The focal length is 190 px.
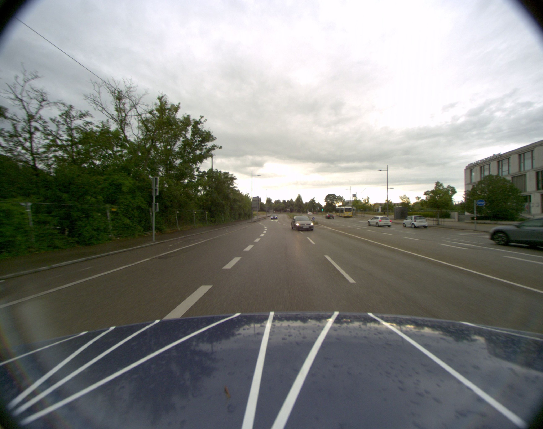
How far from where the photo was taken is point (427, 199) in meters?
26.6

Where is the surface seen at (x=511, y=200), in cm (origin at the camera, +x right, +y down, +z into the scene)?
(3121, -213, 2495)

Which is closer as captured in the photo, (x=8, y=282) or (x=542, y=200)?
(x=8, y=282)

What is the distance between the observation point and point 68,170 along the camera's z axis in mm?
9492

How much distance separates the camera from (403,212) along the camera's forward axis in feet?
132

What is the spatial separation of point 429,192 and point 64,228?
34.9 meters

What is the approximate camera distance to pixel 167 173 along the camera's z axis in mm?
18238

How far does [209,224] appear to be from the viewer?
2489 cm

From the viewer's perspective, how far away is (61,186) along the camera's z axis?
952 cm

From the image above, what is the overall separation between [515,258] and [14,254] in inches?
744

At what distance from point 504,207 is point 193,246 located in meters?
38.2

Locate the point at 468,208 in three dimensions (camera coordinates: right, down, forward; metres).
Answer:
(29.82, -1.21, 29.04)

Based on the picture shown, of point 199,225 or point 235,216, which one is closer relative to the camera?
point 199,225

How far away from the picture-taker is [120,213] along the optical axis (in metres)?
11.8

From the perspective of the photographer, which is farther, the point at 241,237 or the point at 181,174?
the point at 181,174

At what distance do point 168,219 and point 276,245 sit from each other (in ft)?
37.3

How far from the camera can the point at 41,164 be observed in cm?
1000

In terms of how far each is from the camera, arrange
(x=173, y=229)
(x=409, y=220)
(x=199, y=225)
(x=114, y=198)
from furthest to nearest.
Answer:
(x=409, y=220) > (x=199, y=225) > (x=173, y=229) > (x=114, y=198)

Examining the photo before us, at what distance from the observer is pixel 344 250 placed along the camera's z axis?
8.49m

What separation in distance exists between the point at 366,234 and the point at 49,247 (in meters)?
18.4

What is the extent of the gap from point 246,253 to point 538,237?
542 inches

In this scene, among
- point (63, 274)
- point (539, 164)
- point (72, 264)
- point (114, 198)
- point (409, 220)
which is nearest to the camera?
point (63, 274)

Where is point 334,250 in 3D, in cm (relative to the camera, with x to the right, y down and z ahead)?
(282, 152, 870)
